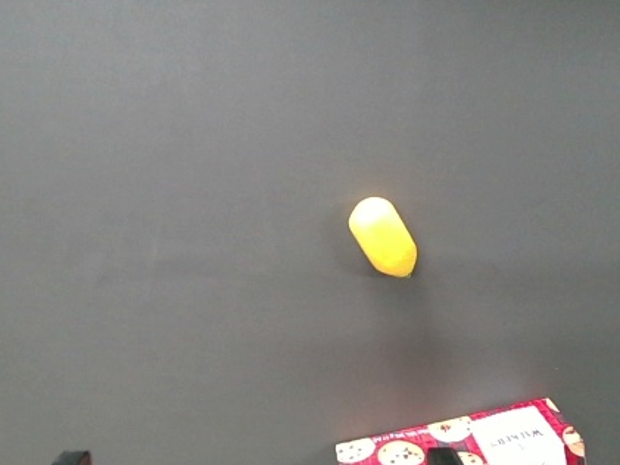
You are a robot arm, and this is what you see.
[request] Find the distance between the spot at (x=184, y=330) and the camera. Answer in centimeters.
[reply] 59.3 centimeters, roughly.
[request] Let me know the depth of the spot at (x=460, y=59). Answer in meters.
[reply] 0.557 meters, roughly.
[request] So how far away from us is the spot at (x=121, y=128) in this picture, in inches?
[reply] That's 22.0 inches.
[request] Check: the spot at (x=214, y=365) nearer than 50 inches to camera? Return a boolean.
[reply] true
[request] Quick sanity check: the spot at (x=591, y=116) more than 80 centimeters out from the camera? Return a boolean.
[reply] false
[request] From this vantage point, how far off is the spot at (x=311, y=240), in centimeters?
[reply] Looks like 58.2 centimeters.
